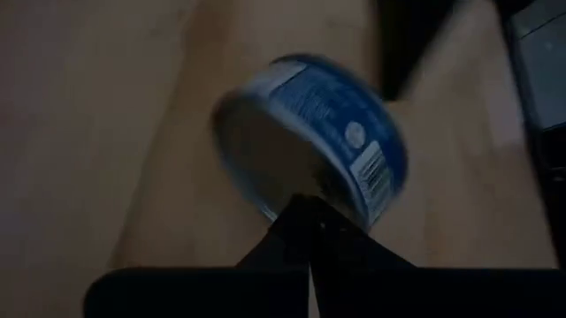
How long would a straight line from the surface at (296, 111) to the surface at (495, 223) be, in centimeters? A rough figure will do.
22
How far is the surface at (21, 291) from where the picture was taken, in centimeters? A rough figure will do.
11
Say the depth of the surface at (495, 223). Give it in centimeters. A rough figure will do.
23
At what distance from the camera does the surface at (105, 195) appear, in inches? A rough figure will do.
5
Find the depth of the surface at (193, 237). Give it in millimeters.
140
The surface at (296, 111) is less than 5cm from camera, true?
no
